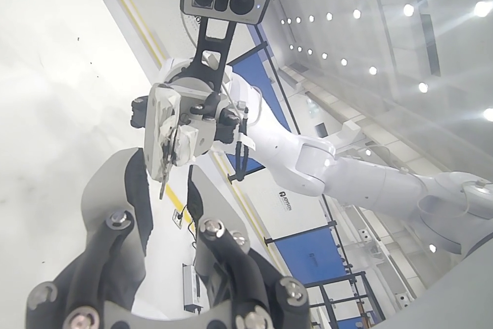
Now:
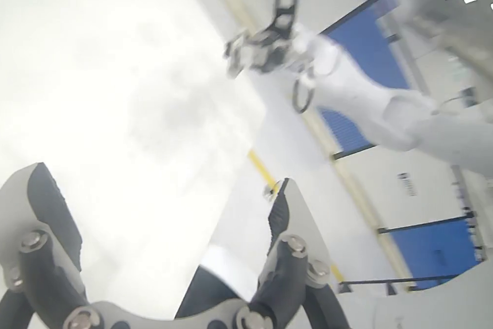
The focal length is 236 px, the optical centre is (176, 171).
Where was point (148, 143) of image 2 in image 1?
[10, 192]
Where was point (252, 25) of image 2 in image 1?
[158, 52]
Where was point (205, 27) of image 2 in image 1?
[113, 35]
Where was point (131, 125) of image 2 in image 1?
out of view
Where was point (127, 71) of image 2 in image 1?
out of view
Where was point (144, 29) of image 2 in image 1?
[22, 13]
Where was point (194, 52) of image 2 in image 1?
[98, 61]
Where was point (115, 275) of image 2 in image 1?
out of view
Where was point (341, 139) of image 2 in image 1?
[235, 163]
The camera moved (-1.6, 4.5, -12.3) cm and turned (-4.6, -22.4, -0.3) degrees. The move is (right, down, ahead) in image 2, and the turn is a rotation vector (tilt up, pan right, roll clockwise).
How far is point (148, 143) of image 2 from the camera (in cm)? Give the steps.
Match in image 1: (10, 192)
Lens distortion: small
Without the rotation = (10, 192) rotated by (4.6, 22.4, 0.3) degrees = (123, 170)
Shift in y = 170 - 143 = 27 px
Pixels from centre = 170 - 171 = -1 px
Depth = (focal length × move down - pixels from centre × move ahead) / shift = (236 × 4.5 - (-1) × (-12.3)) / 27 = (1062 - 12.3) / 27 = 1049.7 / 27 = 38.9 cm
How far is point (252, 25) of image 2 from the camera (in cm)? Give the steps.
Match in image 1: (158, 52)
Lens distortion: small
Without the rotation = (158, 52) rotated by (4.6, 22.4, 0.3) degrees = (255, 20)
Shift in y = 20 - 25 = -5 px, too small to triangulate
Depth by eye ≈ 278.2 cm
